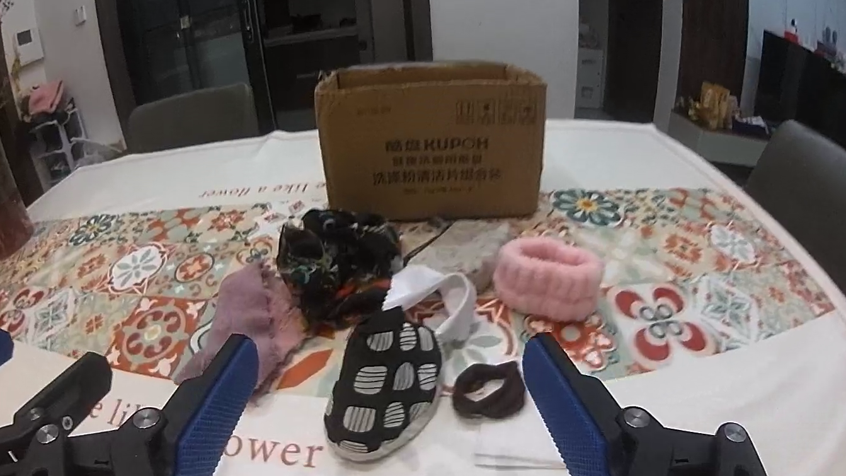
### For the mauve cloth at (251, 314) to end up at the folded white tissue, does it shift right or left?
right

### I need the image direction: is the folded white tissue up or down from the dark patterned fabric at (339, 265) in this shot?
down

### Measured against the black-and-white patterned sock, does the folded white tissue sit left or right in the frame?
right

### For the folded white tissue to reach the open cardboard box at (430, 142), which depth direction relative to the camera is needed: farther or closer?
farther

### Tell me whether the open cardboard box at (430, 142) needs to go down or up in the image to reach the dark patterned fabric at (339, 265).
down

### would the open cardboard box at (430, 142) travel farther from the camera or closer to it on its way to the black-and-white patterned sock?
closer

